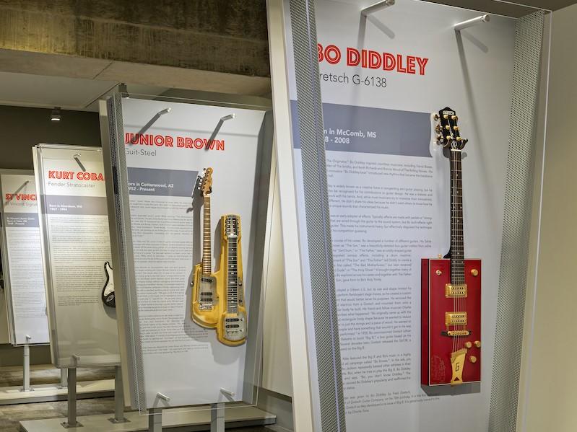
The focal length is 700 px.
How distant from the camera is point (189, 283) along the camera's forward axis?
11.6 feet

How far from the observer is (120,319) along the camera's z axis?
162 inches

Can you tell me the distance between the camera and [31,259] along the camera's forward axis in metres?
7.54

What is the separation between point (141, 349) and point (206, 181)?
0.90m

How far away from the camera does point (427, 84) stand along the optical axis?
1.77 metres

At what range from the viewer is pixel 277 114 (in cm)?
177

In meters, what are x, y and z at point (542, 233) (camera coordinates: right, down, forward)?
(0.94, 0.06, 2.60)

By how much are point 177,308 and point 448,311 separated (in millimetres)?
2022

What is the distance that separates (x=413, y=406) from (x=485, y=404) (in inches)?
9.6

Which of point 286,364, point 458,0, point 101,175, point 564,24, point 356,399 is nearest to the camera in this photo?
point 356,399

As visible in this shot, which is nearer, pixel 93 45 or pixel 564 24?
pixel 564 24

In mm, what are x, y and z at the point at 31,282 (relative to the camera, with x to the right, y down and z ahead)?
(-2743, 709, 7457)

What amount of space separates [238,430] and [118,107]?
3.19 metres

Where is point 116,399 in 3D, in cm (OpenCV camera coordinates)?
(-145, 155, 589)

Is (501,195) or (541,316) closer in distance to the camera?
(501,195)

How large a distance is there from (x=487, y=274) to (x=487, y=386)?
293mm

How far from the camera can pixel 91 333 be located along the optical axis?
5699 mm

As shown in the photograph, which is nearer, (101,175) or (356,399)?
(356,399)

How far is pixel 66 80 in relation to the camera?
7297mm

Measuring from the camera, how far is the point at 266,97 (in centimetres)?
416

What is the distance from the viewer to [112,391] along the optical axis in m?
7.47

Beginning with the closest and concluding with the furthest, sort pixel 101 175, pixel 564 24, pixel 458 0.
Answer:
pixel 564 24 < pixel 458 0 < pixel 101 175

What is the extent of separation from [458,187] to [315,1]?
0.60 meters
